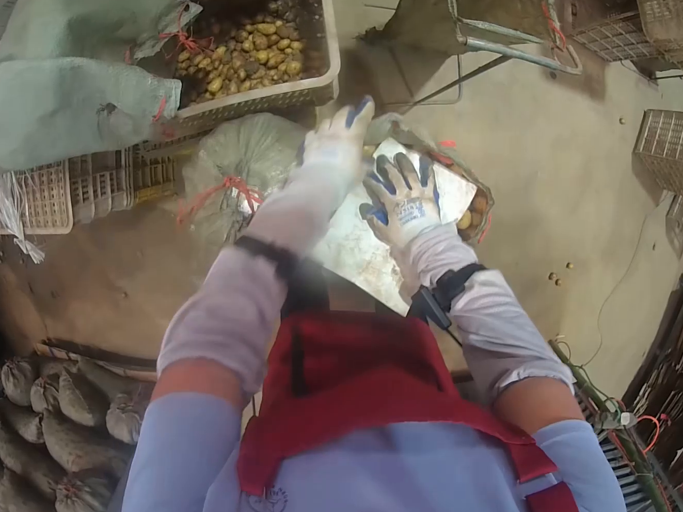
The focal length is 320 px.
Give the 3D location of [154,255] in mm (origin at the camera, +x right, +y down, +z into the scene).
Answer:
(-796, -9, 1186)

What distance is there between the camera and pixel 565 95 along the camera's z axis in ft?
3.147

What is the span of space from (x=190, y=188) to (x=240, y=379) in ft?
1.205

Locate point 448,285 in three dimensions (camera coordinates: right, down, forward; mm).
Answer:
(144, 40, 410)

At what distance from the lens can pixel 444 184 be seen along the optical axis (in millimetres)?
484

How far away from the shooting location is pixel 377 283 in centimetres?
48.8

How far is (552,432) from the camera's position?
198mm

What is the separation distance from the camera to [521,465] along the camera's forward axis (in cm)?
16.0

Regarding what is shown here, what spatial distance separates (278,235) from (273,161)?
0.663 ft

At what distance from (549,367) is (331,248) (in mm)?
350

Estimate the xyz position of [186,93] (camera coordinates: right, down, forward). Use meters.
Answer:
(-0.405, -0.424, 0.673)

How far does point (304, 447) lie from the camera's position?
0.655 feet

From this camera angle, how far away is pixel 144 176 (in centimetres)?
86.6

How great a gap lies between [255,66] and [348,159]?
45.3 cm

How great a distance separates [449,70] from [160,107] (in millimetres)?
1018

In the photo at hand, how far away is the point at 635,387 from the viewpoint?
1.355 m

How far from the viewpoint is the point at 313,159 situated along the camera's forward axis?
0.394 m
